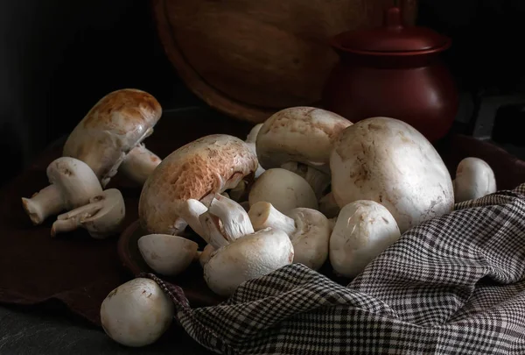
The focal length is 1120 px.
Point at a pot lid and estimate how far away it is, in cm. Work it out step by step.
Position in the image: (392, 37)
Edge pixels: (335, 38), (446, 37)
Size in the image = sqrt((446 - 335)**2 + (38 - 37)**2) = 111 px
Real size ~ 9.9 cm
Distance from the camera = focal length * real size / size in the image = 1120 * 9.9 / 111 = 99.9 cm
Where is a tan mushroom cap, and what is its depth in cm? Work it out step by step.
Position in the image: (192, 178)
Edge pixels: (139, 216), (244, 142)
Size in the image = sqrt((244 - 139)**2 + (216 - 142)**2) = 128 px
Real size ~ 9.3 cm
Distance from the camera = focal length * real size / size in the image = 1120 * 9.3 / 128 = 81.4 cm
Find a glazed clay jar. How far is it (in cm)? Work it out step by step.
Position in the image: (393, 77)
Edge pixels: (332, 44), (458, 98)
Size in the image = sqrt((458 - 332)**2 + (98 - 44)**2) = 137 px
Real size ~ 12.4 cm
Distance from the camera = focal length * real size / size in the image = 1120 * 12.4 / 137 = 101.4 cm
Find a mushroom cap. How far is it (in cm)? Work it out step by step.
Position in the image: (391, 171)
Edge pixels: (337, 142), (453, 203)
Size in the image = sqrt((453 - 337)**2 + (203 - 142)**2) = 131 px
Real size ~ 9.4 cm
Distance from the camera = focal length * real size / size in the image = 1120 * 9.4 / 131 = 80.4 cm
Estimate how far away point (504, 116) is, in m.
1.133
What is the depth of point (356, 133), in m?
0.815
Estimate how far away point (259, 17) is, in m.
1.155
